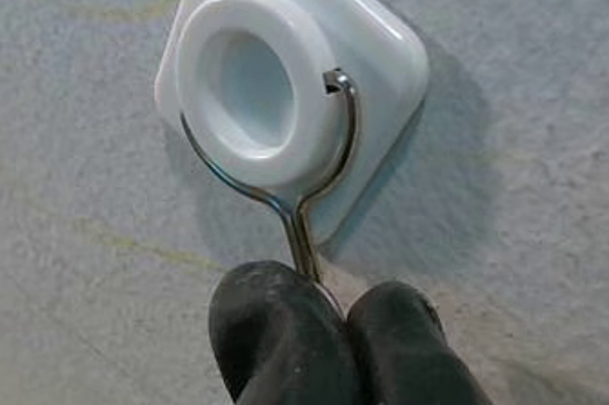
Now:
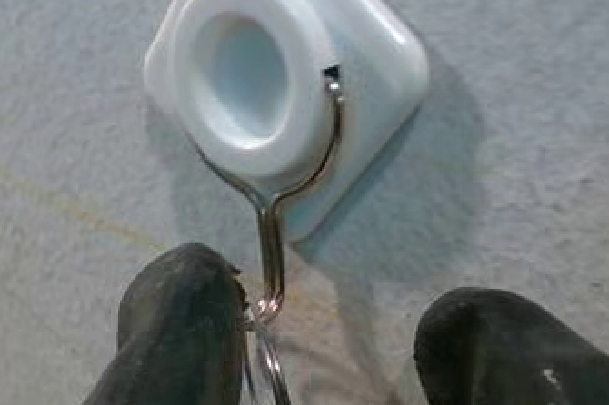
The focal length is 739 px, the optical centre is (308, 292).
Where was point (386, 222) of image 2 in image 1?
[405, 217]
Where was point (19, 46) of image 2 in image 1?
[37, 83]
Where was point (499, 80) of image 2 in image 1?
[499, 63]
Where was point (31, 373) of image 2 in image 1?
[85, 396]
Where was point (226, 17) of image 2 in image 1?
[225, 33]
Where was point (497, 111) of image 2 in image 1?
[501, 94]
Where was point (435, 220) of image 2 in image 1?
[453, 210]
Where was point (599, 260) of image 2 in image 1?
out of view
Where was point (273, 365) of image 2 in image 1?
hidden
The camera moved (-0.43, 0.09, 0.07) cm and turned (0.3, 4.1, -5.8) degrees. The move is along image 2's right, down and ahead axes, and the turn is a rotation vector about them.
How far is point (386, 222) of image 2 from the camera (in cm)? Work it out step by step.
Match in image 1: (405, 217)
Lens distortion: small
Corrected for the turn = (405, 217) rotated by (-0.3, -4.1, 5.8) degrees = (358, 229)
Disparity in x = 358 − 386 = -28 px
Pixels from centre = 358 − 308 = 50 px
Depth = (focal length × move right − pixels from centre × move ahead) ÷ disparity = (739 × (-0.43) − 50 × 0.07) ÷ (-28) = (-317.77 − 3.5) ÷ (-28) = -321.27 ÷ (-28) = 11.5 cm
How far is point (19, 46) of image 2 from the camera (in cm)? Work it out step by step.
Match in image 1: (37, 83)
Lens distortion: small
Corrected for the turn = (37, 83) rotated by (-0.3, -4.1, 5.8) degrees = (-1, 52)
Disparity in x = -1 − 19 = -20 px
Pixels from centre = -1 − 308 = -309 px
Depth = (focal length × move right − pixels from centre × move ahead) ÷ disparity = (739 × (-0.43) − (-309) × 0.07) ÷ (-20) = (-317.77 − (-21.63)) ÷ (-20) = -296.14 ÷ (-20) = 14.8 cm
